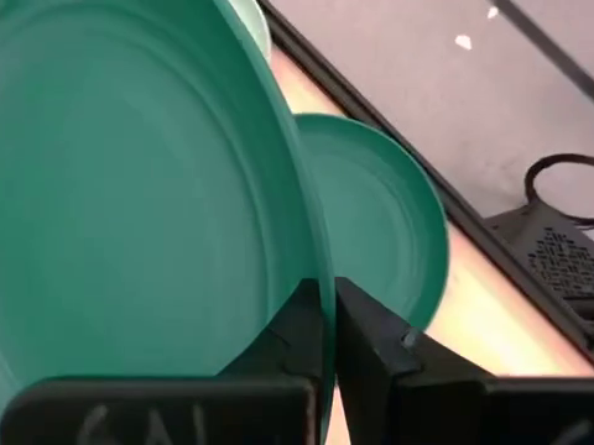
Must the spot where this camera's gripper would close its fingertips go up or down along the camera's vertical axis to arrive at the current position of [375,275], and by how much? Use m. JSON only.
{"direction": "down", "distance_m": 0.032}

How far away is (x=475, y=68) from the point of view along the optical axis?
1.513 metres

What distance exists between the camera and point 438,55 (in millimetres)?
1497

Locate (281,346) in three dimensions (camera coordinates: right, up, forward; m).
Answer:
(-0.003, -0.021, 0.067)

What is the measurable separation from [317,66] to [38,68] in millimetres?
324

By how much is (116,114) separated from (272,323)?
94 millimetres

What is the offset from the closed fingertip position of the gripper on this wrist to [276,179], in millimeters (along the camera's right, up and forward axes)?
(-13, 32, 5)

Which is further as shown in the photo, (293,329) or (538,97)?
(538,97)

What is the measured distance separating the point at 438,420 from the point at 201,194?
0.098 metres

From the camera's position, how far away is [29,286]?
154 mm

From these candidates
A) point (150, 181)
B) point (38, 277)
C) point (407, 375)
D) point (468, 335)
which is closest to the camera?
point (407, 375)

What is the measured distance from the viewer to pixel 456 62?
4.935ft

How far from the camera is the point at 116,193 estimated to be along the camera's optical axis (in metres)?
0.135

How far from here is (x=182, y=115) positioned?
12.4 cm

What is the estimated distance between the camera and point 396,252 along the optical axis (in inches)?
15.63

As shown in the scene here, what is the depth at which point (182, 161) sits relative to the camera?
126 mm

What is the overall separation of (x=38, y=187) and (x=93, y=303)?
48 millimetres

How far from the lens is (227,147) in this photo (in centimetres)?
12.1

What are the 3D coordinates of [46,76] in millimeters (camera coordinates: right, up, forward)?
(-87, 51, 135)

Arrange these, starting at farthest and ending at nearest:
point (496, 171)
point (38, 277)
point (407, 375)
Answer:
point (496, 171), point (38, 277), point (407, 375)

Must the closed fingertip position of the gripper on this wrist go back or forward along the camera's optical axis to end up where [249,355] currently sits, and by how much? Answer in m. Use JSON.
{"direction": "back", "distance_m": 0.045}

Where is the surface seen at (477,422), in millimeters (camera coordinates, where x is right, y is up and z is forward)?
(17, -19, 38)

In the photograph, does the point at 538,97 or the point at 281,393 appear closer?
the point at 281,393

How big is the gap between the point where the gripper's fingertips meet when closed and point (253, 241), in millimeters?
28

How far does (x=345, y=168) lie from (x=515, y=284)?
0.210m

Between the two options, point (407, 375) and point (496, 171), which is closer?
point (407, 375)
